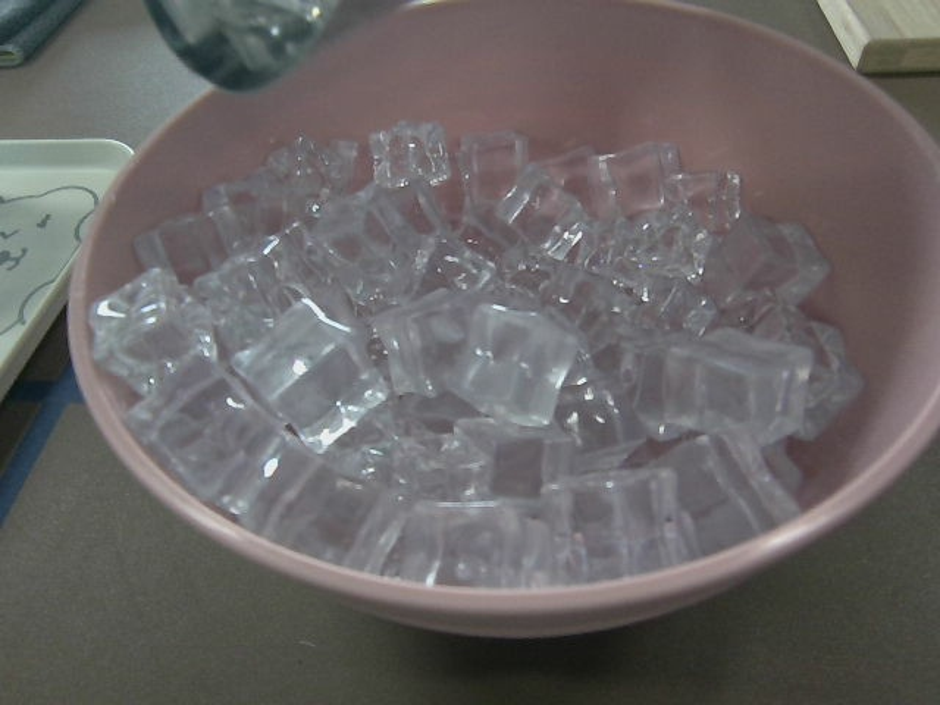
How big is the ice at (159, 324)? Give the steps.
Physical span ≈ 2.4 cm
Endpoints: (95, 360), (197, 304)
Span in the image = √((197 − 95)² + (360 − 304)²) = 116 px
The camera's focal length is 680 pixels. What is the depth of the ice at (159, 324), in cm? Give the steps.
Depth = focal length × physical span / span in the image = 680 × 2.4 / 116 = 14.1 cm
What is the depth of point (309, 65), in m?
0.218
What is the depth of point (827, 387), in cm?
16.0
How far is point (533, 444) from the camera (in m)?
0.153
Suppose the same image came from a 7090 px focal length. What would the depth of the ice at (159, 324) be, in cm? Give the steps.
Depth = focal length × physical span / span in the image = 7090 × 2.4 / 116 = 146.7 cm
